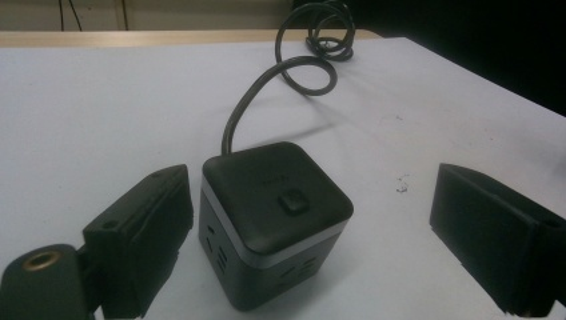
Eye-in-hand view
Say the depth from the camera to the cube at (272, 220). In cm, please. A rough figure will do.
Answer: Roughly 13 centimetres.
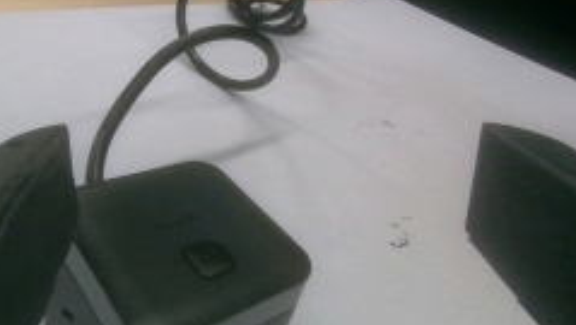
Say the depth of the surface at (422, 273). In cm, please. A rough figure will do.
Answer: Roughly 26 centimetres.
